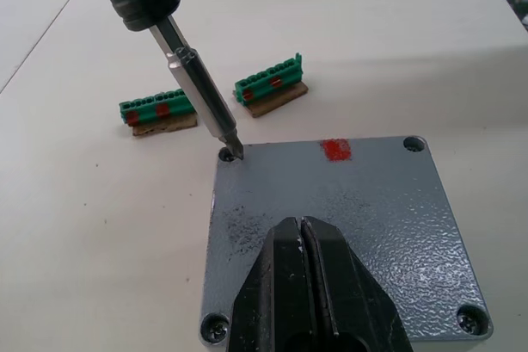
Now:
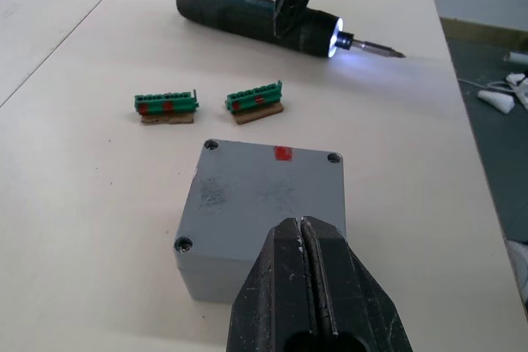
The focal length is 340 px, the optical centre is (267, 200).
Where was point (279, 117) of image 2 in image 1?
[304, 100]
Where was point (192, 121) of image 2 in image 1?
[195, 124]
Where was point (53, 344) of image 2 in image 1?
out of view
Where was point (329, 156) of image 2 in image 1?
[406, 142]
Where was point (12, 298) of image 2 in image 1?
out of view
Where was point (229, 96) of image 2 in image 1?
[237, 84]
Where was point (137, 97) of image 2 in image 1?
[122, 105]
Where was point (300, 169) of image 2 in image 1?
[368, 169]
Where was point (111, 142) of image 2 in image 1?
[99, 167]
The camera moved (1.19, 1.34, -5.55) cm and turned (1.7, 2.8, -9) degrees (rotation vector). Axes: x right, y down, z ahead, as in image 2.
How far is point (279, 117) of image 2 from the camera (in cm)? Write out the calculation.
Same point in image 1: (304, 100)
Lens distortion: small
With the camera's turn undone = (304, 100) rotated by (-1.7, -2.8, 9) degrees = (301, 117)
Shift in x = 301 - 279 = 22 px
Pixels from centre = 301 - 267 = 34 px
Depth = (focal length * move right - pixels from centre * move ahead) / shift = (340 * 1.19 - 34 * (-5.55)) / 22 = (404.6 - (-188.7)) / 22 = 593.3 / 22 = 27.0 cm
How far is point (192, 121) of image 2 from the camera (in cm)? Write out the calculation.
Same point in image 1: (195, 124)
Lens distortion: small
With the camera's turn undone = (195, 124) rotated by (-1.7, -2.8, 9) degrees = (190, 122)
Shift in x = 190 - 192 = -2 px, too small to triangulate
Depth ~ 25.8 cm
